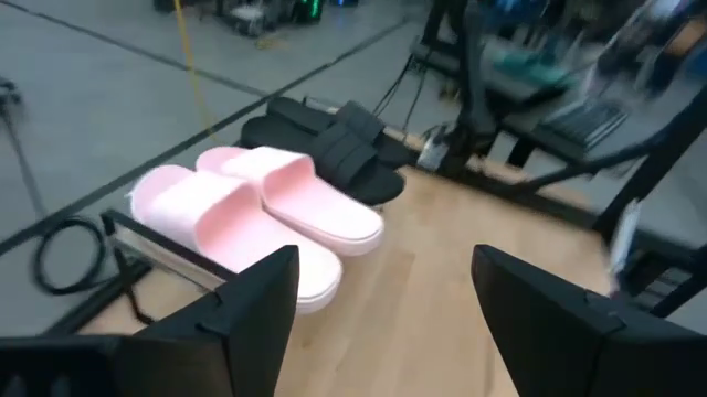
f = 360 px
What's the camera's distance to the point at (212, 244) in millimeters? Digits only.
336
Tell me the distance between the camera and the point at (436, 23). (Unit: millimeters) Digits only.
1259
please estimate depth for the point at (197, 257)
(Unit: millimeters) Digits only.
322
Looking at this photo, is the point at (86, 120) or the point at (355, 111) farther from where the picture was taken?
point at (86, 120)
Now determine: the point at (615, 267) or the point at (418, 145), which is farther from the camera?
point at (418, 145)
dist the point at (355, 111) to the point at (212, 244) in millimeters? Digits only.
305
